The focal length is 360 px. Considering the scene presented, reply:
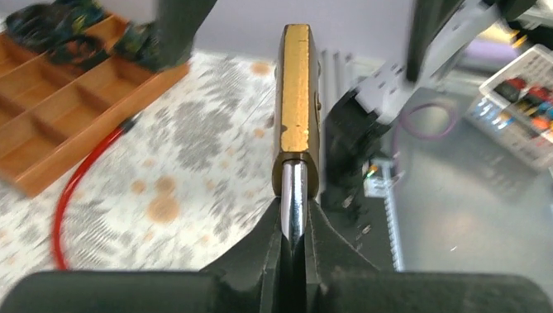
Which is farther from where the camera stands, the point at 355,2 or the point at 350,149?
the point at 355,2

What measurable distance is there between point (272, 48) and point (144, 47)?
0.301 m

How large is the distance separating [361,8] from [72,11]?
552 millimetres

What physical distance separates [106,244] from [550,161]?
798 millimetres

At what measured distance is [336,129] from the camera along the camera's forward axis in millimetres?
532

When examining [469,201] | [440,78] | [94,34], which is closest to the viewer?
[469,201]

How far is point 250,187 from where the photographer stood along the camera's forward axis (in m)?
0.578

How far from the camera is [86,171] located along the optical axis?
0.550 metres

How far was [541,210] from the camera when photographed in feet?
2.092

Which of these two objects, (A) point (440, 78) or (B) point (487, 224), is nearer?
(B) point (487, 224)

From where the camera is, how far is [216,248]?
51.1 centimetres

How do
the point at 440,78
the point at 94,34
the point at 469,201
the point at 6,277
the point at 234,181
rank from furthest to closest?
the point at 440,78 → the point at 94,34 → the point at 469,201 → the point at 234,181 → the point at 6,277

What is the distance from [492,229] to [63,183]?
69.8 cm

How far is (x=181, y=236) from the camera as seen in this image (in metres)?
0.513

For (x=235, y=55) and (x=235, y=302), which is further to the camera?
(x=235, y=55)

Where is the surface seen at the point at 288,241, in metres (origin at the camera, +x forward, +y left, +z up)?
(0.101, -0.004, -0.024)

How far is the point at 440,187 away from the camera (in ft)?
2.083

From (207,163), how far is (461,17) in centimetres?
42.2

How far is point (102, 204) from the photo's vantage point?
0.525 m

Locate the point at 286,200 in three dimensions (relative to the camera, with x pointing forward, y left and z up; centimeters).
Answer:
(10.9, -0.3, -1.3)

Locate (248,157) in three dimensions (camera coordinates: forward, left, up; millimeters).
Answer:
(614, 47, -1)

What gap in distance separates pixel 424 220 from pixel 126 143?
0.512m

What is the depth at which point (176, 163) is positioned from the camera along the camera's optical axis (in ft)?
1.914
